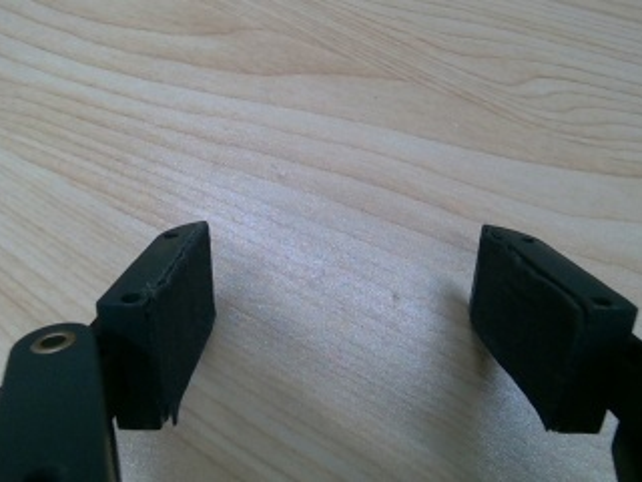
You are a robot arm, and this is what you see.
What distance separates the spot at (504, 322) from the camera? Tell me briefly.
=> Looking through the camera, the spot at (504, 322) is about 82 mm away.
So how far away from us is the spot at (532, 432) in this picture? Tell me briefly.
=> The camera sees the spot at (532, 432) at a depth of 95 mm.
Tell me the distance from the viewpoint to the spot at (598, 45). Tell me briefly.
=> Measured from the camera, the spot at (598, 45) is 158 mm away.
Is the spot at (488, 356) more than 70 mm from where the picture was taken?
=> Yes
